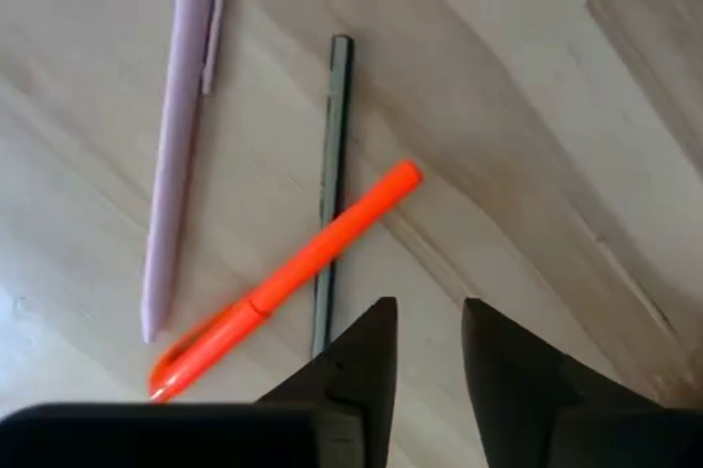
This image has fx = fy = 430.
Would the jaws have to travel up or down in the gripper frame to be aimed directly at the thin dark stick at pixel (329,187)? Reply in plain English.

In the end effector's frame, the vertical direction toward the thin dark stick at pixel (329,187) is up.

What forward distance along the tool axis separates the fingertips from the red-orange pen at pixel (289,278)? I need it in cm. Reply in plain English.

Only counting the approach direction, the red-orange pen at pixel (289,278) is forward of the fingertip plane by 4.6 cm.

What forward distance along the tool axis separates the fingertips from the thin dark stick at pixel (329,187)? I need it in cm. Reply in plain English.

Only counting the approach direction, the thin dark stick at pixel (329,187) is forward of the fingertip plane by 5.8 cm.

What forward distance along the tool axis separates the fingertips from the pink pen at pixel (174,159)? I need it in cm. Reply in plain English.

Only counting the approach direction, the pink pen at pixel (174,159) is forward of the fingertip plane by 5.6 cm.

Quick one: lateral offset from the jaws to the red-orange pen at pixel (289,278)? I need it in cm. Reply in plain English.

To be in line with the red-orange pen at pixel (289,278), the fingertips should slide 4.9 cm left.

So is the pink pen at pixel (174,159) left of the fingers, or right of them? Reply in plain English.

To reach the pink pen at pixel (174,159), the hand has to go left.

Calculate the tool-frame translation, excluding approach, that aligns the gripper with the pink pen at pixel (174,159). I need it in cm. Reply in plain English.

The alignment correction needed for the pink pen at pixel (174,159) in the tool frame is 8.9 cm left and 3.2 cm up.

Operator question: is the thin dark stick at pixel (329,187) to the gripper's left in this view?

yes

